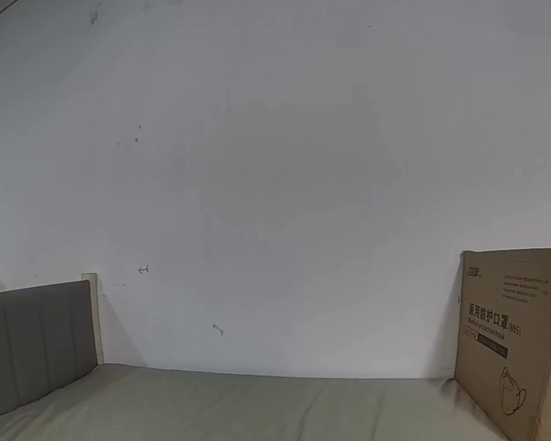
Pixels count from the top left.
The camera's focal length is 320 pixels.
Input: For this image, determine the depth of point (350, 115).
Output: 120.2 cm.
Input: How far is point (267, 244) from where the picture was taken?
Output: 119.9 cm.
Input: Say the depth of point (135, 289).
Output: 128.9 cm.
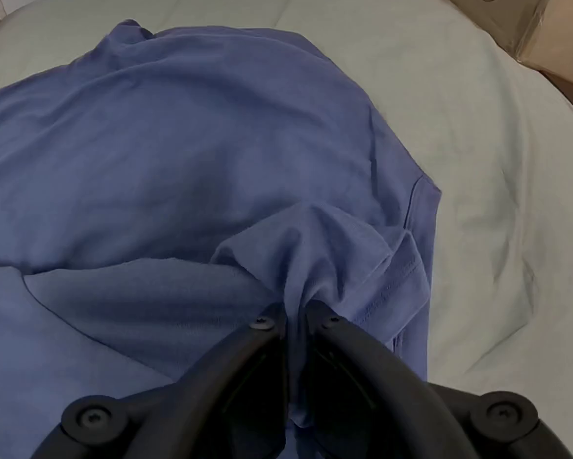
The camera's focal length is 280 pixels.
Input: For this image, determine the depth of point (526, 234).
Output: 15.3 cm.
Input: How far is point (99, 134) from where the picture was taken?
Output: 15.6 cm.
Input: Say the depth of point (507, 108).
Output: 21.4 cm.
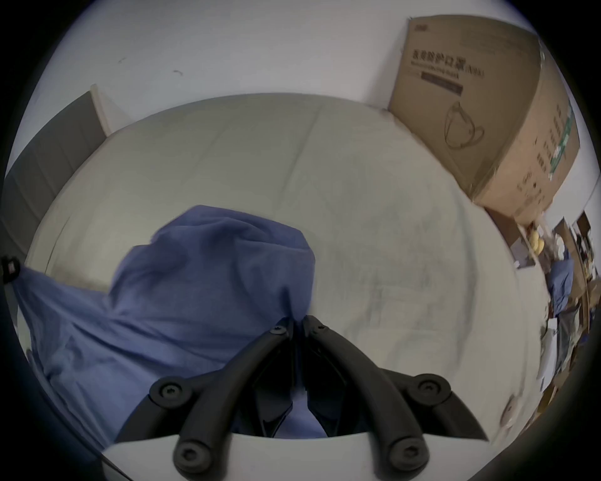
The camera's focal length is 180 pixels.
Input: For this image, determine the depth of point (185, 368).
Output: 9.3 cm.
Input: How far is point (348, 136) from where the picture was taken?
Output: 31.1 cm.
Input: Say the depth of point (205, 318).
Output: 11.4 cm.
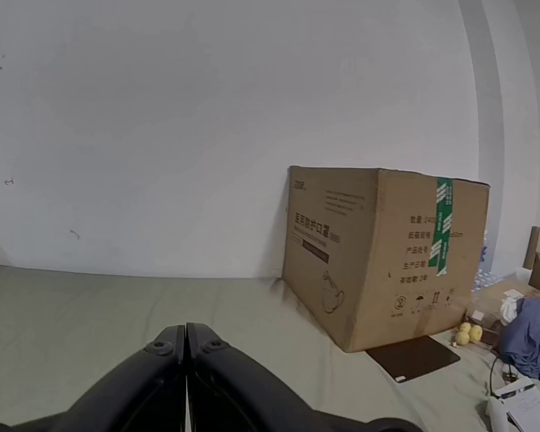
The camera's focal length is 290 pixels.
Input: For this image, determine the depth of point (288, 39).
Output: 115.1 cm.
Input: How far is point (4, 55) from where the picture was taken?
Output: 74.9 cm.
Input: Say the depth of point (77, 77).
Output: 90.2 cm.
